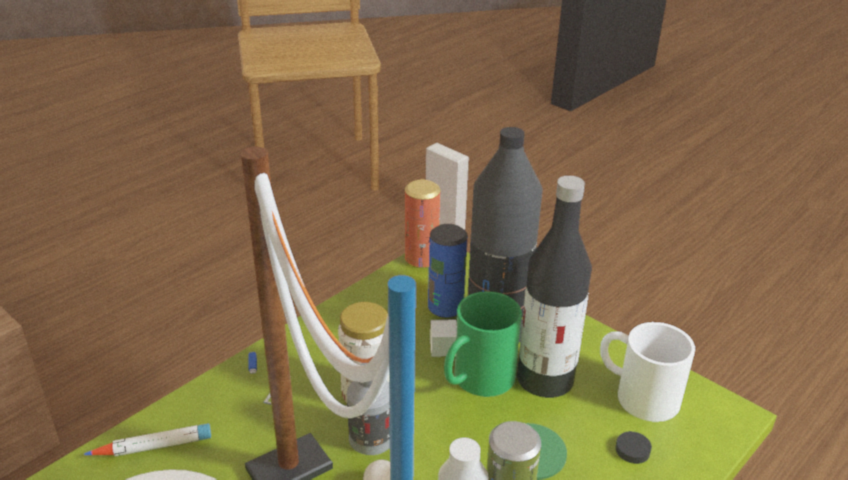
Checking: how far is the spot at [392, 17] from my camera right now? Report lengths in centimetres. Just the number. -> 439.0
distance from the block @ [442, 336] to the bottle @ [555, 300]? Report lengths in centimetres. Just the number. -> 19.6
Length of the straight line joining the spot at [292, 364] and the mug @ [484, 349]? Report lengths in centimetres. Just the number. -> 27.0
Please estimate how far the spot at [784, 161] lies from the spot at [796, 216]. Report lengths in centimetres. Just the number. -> 39.4
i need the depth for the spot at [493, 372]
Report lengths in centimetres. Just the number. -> 107.3
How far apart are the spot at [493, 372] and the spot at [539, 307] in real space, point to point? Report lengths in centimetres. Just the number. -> 11.2
